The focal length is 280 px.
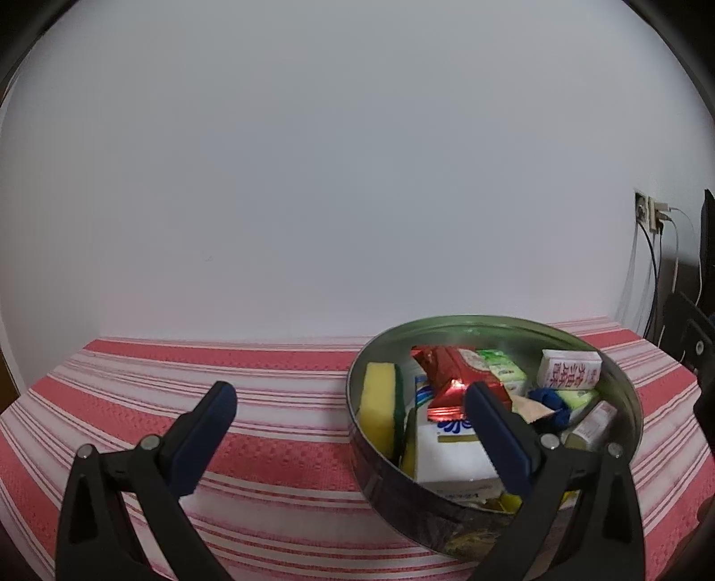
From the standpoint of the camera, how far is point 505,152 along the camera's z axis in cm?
31.9

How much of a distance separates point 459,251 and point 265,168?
0.994 feet

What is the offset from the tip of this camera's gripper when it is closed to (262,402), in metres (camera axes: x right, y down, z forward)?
(-0.109, 0.087, 0.170)

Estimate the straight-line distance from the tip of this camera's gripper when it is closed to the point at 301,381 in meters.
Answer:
0.23

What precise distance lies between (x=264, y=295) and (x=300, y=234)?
110 mm

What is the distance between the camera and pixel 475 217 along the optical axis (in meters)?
0.36

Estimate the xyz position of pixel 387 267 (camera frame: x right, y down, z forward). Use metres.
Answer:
(0.048, -0.047, 0.389)

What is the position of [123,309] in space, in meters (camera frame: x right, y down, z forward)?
(-0.481, 0.018, 0.425)

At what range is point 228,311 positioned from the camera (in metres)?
0.42

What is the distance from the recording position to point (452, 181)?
34.2cm

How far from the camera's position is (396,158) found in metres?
0.34

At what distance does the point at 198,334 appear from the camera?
0.43 meters

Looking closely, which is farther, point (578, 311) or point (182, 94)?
point (578, 311)

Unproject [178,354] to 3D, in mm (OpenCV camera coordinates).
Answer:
(-291, 90, 387)

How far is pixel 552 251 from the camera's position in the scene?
1.201 feet

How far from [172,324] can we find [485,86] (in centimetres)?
66.4

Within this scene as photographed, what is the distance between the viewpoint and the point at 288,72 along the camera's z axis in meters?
0.29

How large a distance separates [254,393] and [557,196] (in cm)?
53.7

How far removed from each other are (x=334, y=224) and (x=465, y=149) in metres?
0.22

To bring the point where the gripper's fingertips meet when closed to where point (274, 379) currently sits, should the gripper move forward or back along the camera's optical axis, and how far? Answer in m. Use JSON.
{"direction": "forward", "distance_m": 0.211}

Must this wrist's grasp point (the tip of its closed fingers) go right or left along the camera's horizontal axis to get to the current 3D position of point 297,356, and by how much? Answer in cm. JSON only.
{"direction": "left", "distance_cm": 8.1}

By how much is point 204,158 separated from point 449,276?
414 mm

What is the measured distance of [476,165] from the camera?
0.33 m
